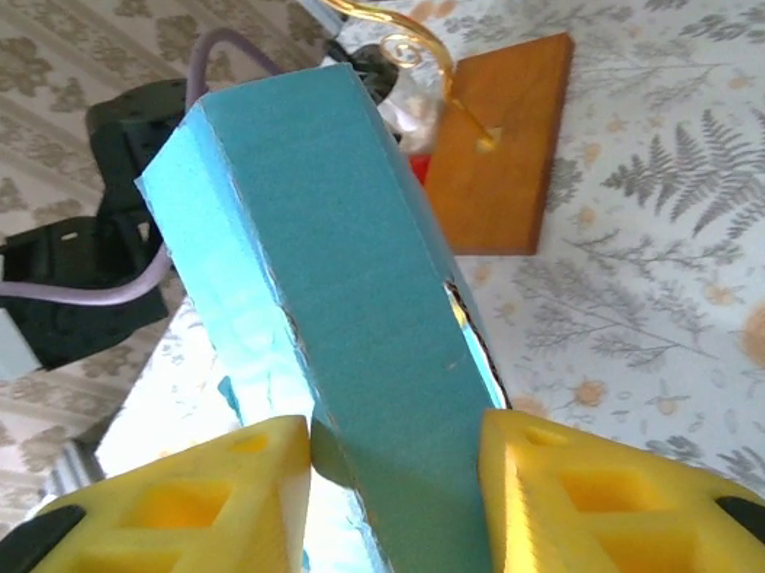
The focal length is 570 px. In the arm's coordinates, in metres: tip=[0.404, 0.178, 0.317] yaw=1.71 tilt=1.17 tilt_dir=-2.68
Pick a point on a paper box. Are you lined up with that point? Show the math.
Paper box: at (341, 283)
Going straight down, the gripper lands at: (396, 440)
Gap right in the picture ≈ 0.003 m
Gap up in the picture ≈ 0.021 m
Picture right, in the arm's axes = (cos(yaw), sin(yaw)) = (cos(1.71), sin(1.71)) = (-0.139, 0.990)
Picture up, in the arm's axes = (-sin(yaw), cos(yaw)) = (-0.990, -0.139)
Move = gap right × picture right + gap up × picture up = 0.003 × (-0.139, 0.990) + 0.021 × (-0.990, -0.139) = (-0.021, 0.000) m
Target = tip + move = (0.404, 0.178) + (-0.021, 0.000) = (0.383, 0.178) m
Length of the move = √((-0.021)² + 0.000²) = 0.021 m
Lined up (within 0.02 m)? 0.021 ≥ 0.02, so no
